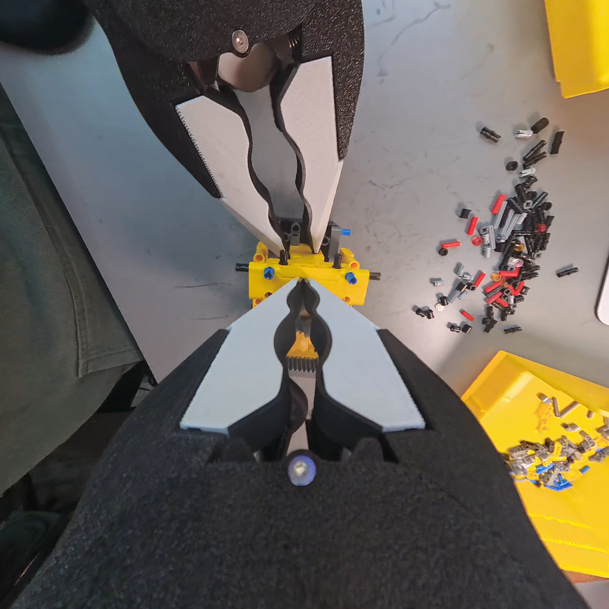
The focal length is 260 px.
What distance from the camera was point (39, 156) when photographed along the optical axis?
0.673 ft

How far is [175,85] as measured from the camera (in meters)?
0.100

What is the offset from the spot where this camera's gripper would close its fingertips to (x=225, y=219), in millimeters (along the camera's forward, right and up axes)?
(77, -71, 62)

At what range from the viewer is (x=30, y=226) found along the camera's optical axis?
0.199 meters

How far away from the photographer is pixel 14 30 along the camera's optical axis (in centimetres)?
16.5

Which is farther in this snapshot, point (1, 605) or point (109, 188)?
point (1, 605)

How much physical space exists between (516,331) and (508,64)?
24.1 cm

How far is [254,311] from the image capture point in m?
0.105

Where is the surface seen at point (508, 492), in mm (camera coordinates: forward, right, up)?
(52, 42, -38)

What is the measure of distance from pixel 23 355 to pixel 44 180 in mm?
147

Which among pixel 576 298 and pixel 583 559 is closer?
pixel 576 298

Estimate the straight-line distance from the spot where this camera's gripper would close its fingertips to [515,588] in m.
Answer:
0.132

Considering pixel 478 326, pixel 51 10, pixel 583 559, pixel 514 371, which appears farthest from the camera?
pixel 583 559

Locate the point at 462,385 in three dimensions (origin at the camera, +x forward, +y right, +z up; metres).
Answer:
(0.318, 0.197, -0.101)

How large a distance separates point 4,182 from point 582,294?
1.719 feet

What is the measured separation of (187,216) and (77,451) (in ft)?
1.544

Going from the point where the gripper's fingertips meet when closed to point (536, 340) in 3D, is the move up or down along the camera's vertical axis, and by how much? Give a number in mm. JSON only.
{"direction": "down", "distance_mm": 56}

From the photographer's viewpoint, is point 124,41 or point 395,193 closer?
point 124,41

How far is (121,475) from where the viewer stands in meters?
0.054

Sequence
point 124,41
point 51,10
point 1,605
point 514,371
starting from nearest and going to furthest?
1. point 124,41
2. point 51,10
3. point 514,371
4. point 1,605

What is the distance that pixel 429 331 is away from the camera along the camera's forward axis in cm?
28.5

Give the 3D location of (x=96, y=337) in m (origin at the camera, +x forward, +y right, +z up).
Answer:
(0.261, -0.212, -0.034)

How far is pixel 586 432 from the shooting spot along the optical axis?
0.347 metres

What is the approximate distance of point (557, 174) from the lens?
0.726 feet

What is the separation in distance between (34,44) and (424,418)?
31.6cm

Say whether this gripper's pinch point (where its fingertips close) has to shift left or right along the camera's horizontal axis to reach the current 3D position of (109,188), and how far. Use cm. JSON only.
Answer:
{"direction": "left", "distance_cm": 16.5}

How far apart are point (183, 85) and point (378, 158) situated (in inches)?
6.35
